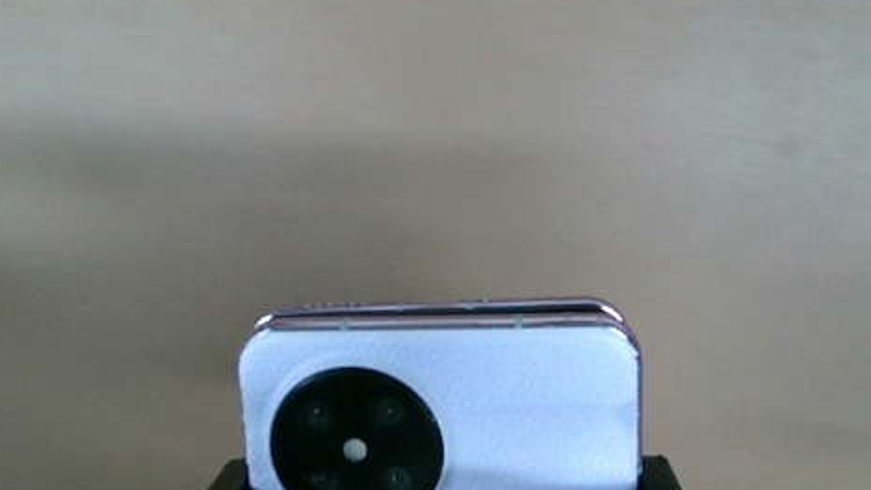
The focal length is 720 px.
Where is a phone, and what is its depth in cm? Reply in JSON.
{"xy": [444, 453], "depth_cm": 12.8}
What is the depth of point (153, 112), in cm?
39.4
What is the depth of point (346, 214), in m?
0.39
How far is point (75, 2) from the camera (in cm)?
39.2
